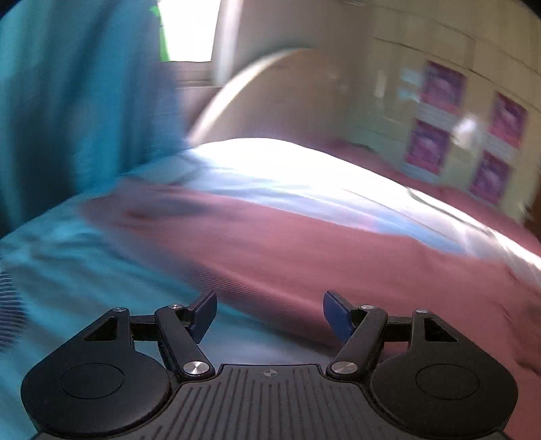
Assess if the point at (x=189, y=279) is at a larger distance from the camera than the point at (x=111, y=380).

Yes

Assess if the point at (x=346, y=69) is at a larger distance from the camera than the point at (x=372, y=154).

No

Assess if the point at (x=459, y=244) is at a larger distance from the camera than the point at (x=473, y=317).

Yes

